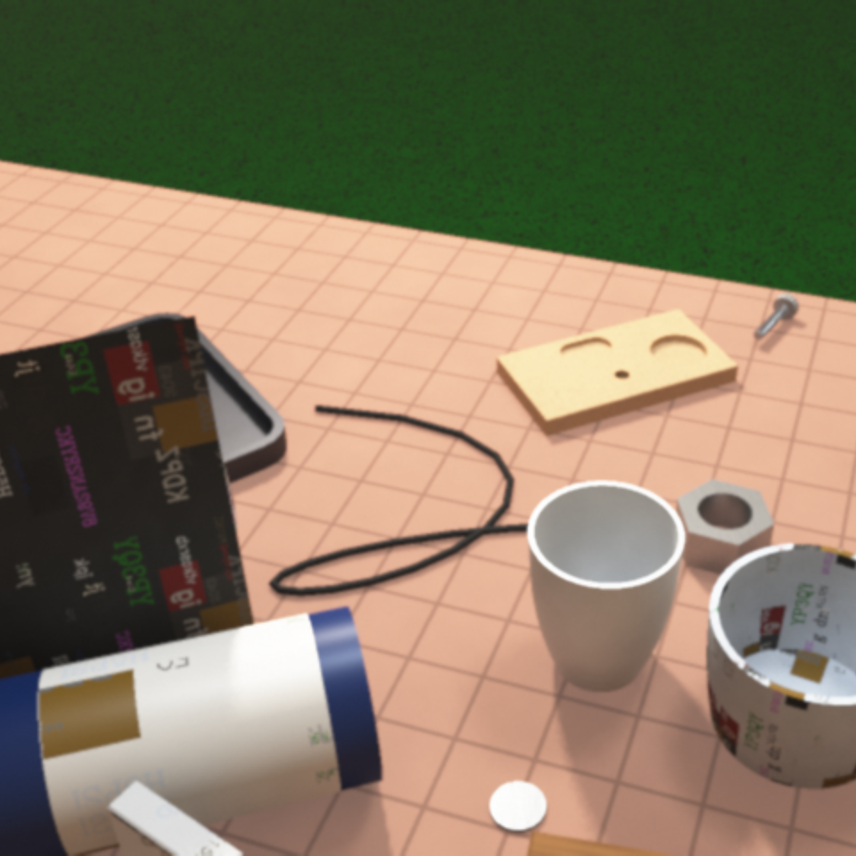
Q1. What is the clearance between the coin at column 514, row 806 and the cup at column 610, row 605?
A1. approximately 1.9 inches

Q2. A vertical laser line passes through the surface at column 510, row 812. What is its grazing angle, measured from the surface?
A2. approximately 90 deg

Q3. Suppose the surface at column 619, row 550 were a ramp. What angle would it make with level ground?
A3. approximately 83 deg

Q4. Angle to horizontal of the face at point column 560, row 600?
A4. approximately 88 deg

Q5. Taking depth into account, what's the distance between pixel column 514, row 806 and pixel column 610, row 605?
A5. approximately 3.2 inches

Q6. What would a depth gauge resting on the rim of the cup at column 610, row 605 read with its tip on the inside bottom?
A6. approximately 2.5 inches

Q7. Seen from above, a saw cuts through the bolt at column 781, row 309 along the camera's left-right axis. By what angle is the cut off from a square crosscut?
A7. approximately 40 deg

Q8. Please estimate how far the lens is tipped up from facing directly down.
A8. approximately 52 deg

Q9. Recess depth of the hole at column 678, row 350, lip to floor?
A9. approximately 0.2 inches

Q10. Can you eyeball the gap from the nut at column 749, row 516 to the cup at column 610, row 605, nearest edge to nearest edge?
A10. approximately 1.7 inches

